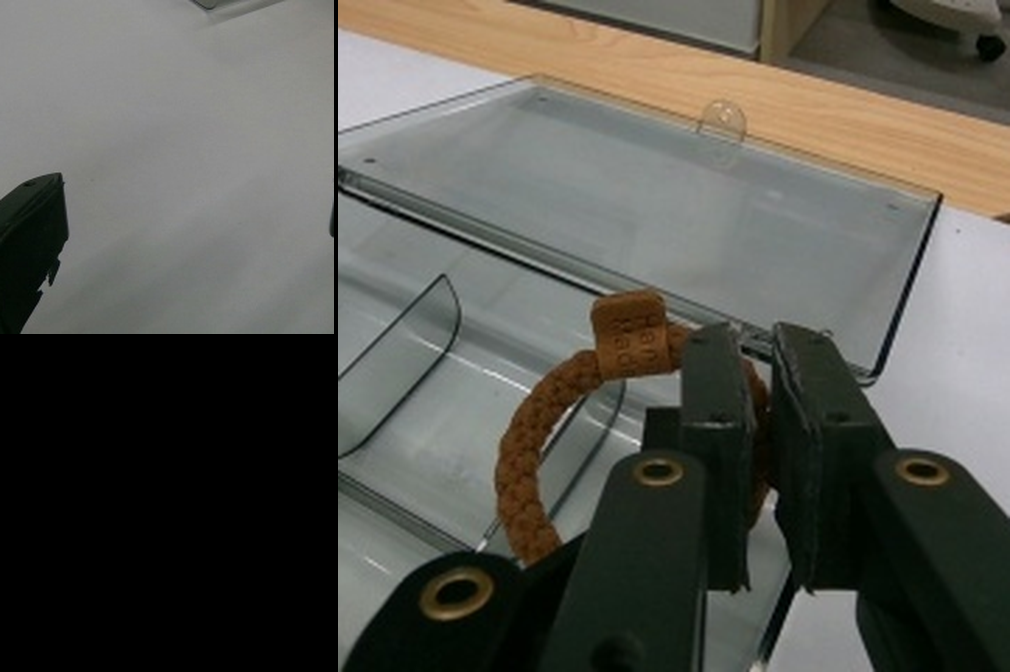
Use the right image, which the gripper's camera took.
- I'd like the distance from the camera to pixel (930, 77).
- Roughly 143.1 cm from the viewpoint.
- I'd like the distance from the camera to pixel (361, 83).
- Roughly 29.1 cm from the viewpoint.
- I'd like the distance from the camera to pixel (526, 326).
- Roughly 18.1 cm from the viewpoint.
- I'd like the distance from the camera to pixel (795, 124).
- Roughly 29.6 cm from the viewpoint.
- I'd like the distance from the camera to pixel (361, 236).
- Roughly 18.6 cm from the viewpoint.
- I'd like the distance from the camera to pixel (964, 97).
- Roughly 138.1 cm from the viewpoint.
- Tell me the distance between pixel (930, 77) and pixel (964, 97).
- That's roughly 10.1 cm.
